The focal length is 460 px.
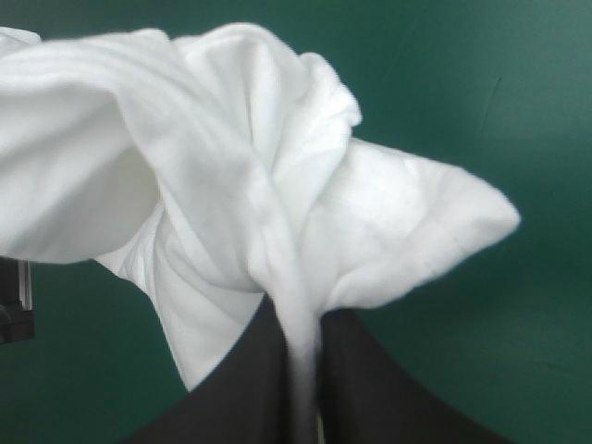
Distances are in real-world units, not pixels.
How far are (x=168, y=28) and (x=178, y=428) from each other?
0.839ft

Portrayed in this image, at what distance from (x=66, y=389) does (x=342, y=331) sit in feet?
1.134

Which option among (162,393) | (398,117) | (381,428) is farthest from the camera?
(162,393)

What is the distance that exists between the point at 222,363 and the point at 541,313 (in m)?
0.140

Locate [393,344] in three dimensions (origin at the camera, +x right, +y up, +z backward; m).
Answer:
(0.044, -0.065, -0.207)

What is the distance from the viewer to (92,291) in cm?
32.8

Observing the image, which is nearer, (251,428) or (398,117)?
(251,428)

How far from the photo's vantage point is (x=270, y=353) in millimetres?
86

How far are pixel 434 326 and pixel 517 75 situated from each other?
4.18 inches

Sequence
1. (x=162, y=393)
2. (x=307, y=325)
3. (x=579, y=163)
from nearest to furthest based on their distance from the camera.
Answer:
1. (x=307, y=325)
2. (x=579, y=163)
3. (x=162, y=393)

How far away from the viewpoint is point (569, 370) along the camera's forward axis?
0.170 m

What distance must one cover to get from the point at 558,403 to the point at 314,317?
0.127m

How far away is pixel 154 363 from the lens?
0.298m

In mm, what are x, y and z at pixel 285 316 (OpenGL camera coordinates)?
(-2, -25, -99)

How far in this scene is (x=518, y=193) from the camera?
17.5 centimetres

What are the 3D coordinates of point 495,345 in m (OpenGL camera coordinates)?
(0.080, -0.058, -0.184)

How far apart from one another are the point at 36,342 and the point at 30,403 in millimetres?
61

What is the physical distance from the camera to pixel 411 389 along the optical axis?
0.074 metres

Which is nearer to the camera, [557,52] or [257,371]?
[257,371]

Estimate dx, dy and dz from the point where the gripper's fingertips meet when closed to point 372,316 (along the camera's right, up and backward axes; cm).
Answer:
(3.4, -2.2, -9.0)

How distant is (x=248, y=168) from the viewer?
124 mm

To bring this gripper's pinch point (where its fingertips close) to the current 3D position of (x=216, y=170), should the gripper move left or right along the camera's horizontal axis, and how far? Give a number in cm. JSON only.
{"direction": "left", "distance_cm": 2.3}

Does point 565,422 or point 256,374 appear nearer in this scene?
point 256,374

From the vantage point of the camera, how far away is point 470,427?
0.062 m

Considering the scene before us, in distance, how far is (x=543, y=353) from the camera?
0.174m

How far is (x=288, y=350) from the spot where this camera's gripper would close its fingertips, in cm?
2.9

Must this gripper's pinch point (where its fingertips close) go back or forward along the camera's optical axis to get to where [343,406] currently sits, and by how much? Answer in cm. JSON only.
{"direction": "back", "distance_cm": 5.4}
